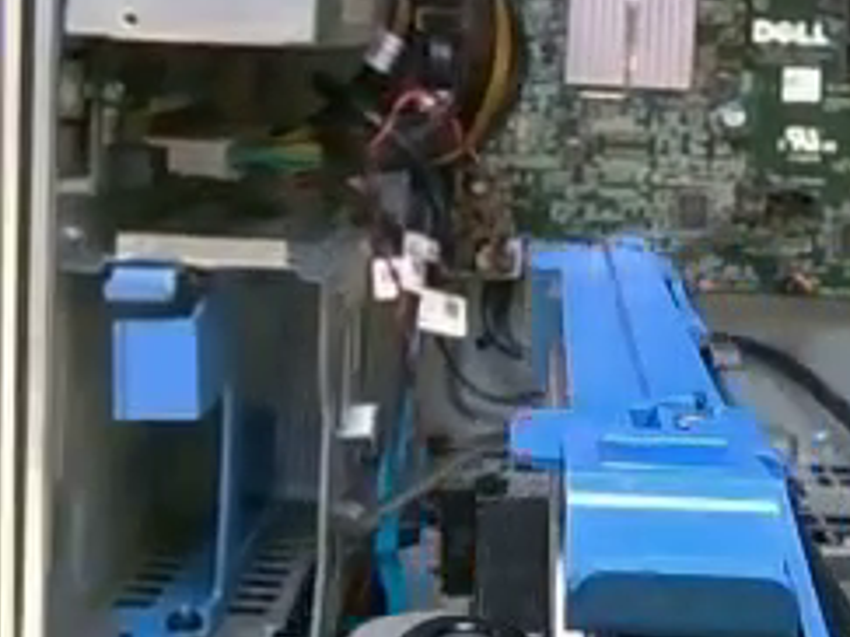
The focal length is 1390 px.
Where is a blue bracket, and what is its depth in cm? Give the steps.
Position in the image: (683, 547)
Opposite edges: (564, 597), (806, 558)
Apparent span = √((806 − 564)² + (597 − 558)²) = 245 px
Physical span ≈ 2.0 cm
Depth = focal length × physical span / apparent span = 1390 × 2.0 / 245 = 11.3 cm
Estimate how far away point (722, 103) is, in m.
0.49
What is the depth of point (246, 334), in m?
0.40
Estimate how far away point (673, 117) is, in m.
0.50
